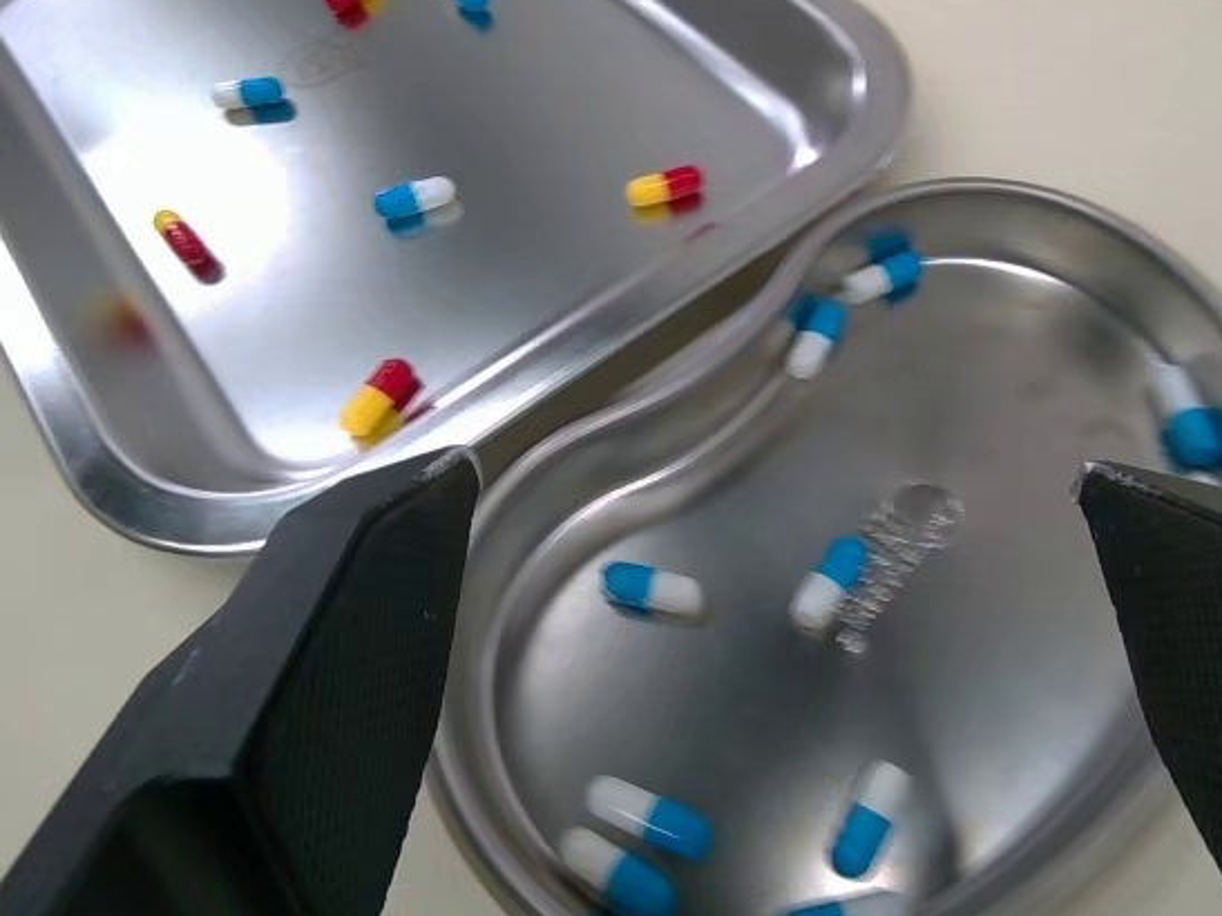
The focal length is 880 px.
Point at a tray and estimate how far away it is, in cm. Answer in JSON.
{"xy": [975, 389], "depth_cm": 19.8}
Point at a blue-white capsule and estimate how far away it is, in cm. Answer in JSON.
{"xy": [881, 792], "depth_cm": 15.7}
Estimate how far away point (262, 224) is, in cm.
23.3
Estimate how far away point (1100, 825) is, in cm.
14.5
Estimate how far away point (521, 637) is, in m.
0.171
